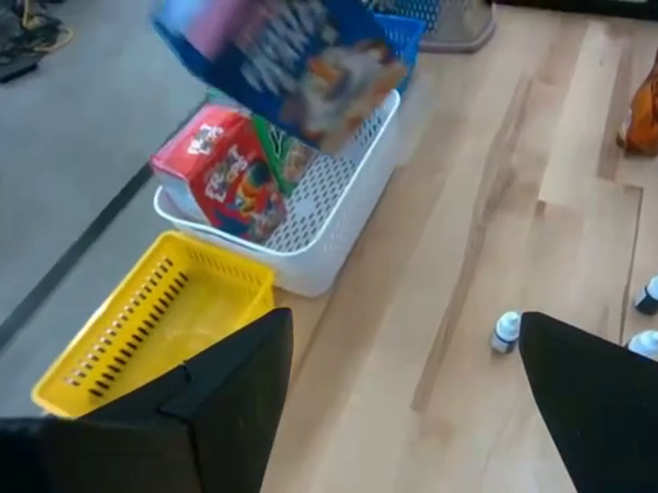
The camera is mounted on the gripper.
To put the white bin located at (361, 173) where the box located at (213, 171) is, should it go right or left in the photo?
left

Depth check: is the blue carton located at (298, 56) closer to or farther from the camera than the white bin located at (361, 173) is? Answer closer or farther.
closer

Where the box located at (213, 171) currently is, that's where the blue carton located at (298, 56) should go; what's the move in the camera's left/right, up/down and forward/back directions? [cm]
left: 8 centimeters, down: 4 centimeters, forward: 11 centimeters

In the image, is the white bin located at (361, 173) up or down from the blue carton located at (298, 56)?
down

